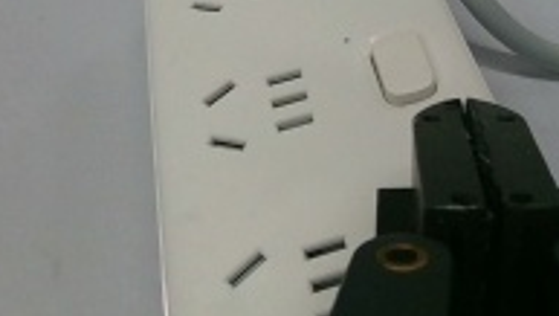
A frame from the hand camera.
Between the surface at (433, 71) and the surface at (433, 186), which is at greater depth? The surface at (433, 71).
Between the surface at (334, 236) and the surface at (398, 288), which is at greater depth? The surface at (334, 236).
Between the surface at (1, 82) and the surface at (189, 250), which is at greater depth? The surface at (1, 82).
Determine the distance from the surface at (433, 71) to the surface at (334, 236). Round it. 4 centimetres.
